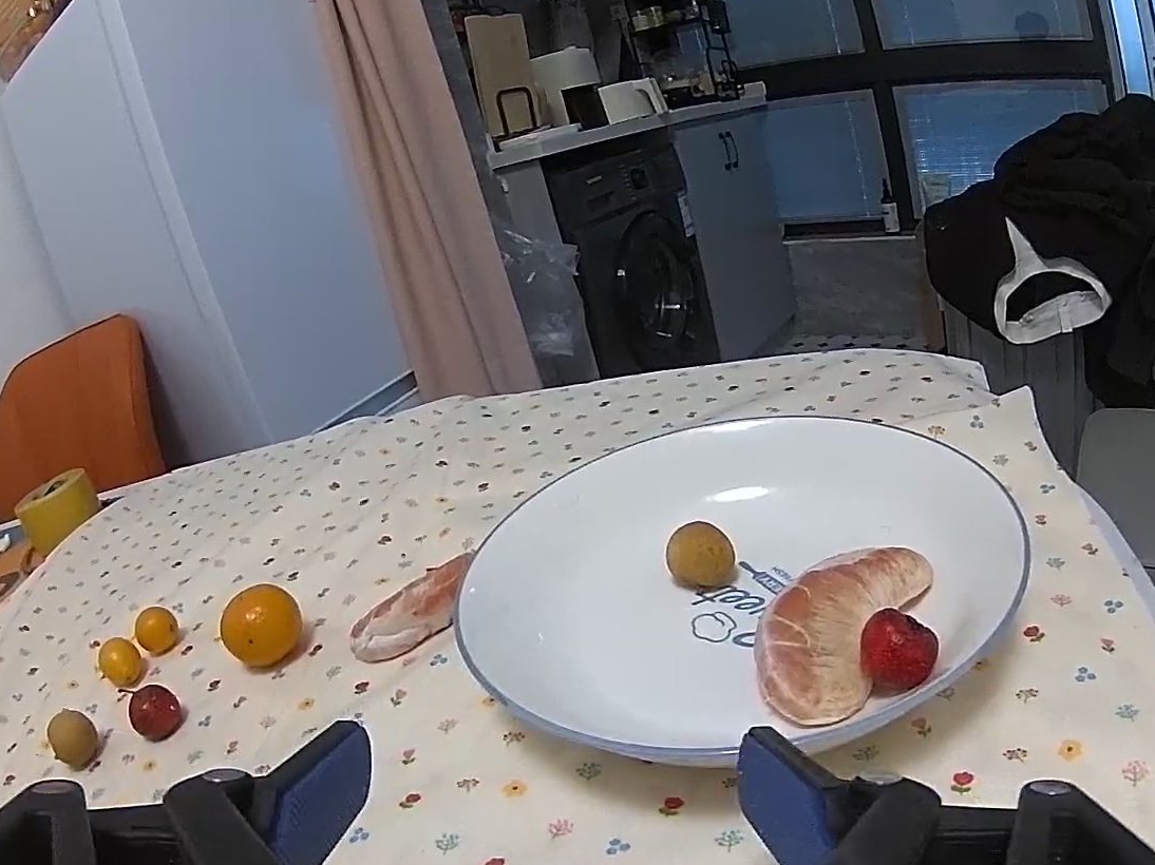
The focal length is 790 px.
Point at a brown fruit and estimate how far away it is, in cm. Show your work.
Location: (700, 552)
Endpoints: (689, 522), (712, 591)
Span in the image = √((712 - 689)² + (591 - 522)²) = 73 px
Actual span ≈ 2.9 cm
Depth = focal length · actual span / span in the image = 790 · 2.9 / 73 = 31.4 cm
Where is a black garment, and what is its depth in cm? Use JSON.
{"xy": [1078, 223], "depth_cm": 83.5}
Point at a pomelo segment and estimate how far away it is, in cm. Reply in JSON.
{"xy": [835, 634], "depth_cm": 24.4}
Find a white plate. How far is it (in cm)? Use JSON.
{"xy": [603, 613], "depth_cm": 31.6}
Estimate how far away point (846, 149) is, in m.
2.380
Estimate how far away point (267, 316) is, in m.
1.111
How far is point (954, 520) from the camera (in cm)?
27.2
